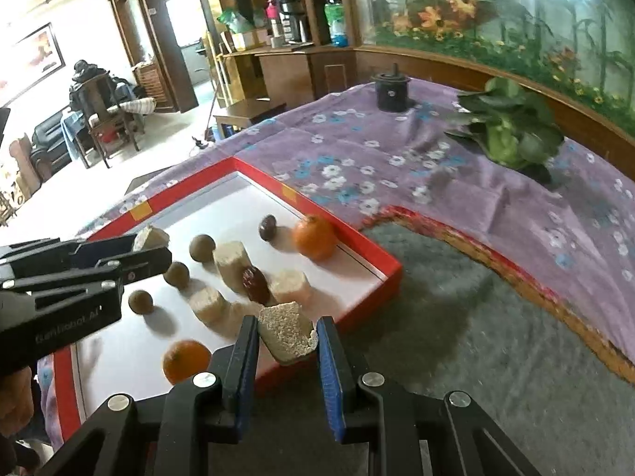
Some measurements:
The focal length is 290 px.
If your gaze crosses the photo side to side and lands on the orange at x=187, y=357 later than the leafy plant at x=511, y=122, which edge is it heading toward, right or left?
Left

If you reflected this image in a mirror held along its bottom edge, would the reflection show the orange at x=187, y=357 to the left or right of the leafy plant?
Left

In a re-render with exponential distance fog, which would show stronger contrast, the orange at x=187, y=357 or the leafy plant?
The orange

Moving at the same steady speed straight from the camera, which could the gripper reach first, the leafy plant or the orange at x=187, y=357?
The orange

